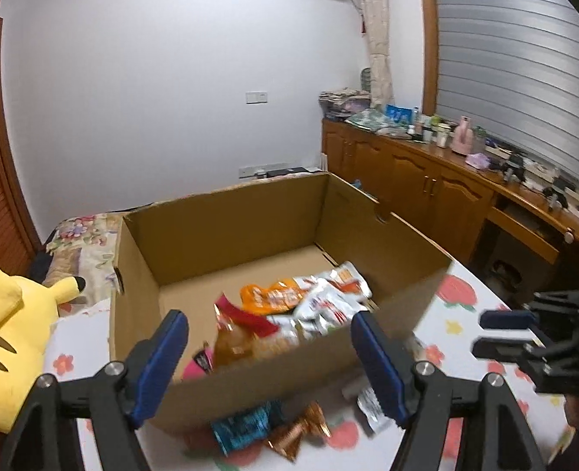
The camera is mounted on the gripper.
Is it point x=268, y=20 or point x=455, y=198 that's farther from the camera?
point x=268, y=20
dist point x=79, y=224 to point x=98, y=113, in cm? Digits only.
94
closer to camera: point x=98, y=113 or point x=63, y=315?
point x=63, y=315
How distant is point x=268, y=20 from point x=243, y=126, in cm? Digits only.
90
